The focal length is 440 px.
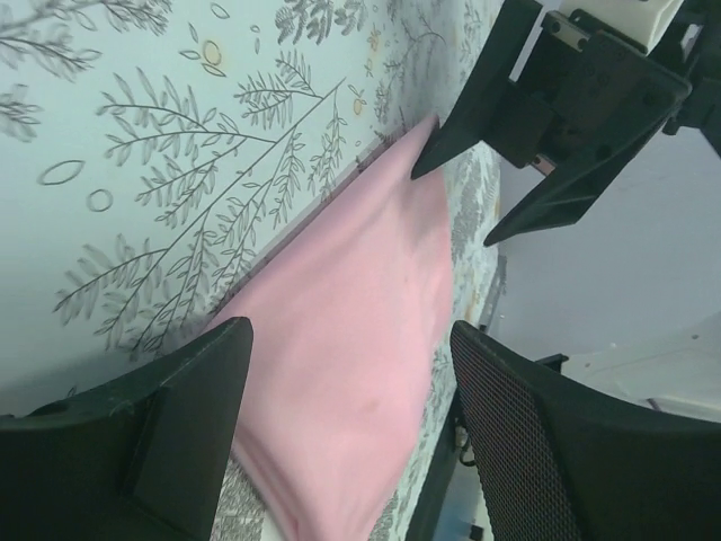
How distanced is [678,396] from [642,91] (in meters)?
0.384

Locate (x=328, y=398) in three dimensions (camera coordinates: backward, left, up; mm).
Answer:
(-205, 11, -57)

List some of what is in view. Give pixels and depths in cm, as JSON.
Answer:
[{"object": "pink shirt", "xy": [384, 225], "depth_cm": 24.9}]

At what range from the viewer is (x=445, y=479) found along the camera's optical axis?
22.74 inches

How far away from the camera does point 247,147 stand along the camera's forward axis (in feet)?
0.527

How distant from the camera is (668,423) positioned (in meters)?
0.065

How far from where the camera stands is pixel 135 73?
0.117 meters

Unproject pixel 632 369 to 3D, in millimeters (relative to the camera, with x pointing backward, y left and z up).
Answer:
(-493, -317, -107)

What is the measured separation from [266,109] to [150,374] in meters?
0.113

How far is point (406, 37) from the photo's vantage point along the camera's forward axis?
0.284 m

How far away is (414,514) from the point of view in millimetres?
453

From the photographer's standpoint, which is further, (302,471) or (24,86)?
(302,471)

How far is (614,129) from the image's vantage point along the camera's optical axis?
242 mm

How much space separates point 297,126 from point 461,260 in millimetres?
360

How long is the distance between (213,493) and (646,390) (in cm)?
52.5

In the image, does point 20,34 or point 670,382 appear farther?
point 670,382

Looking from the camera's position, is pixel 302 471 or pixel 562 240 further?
pixel 562 240

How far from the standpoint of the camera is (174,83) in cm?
12.9
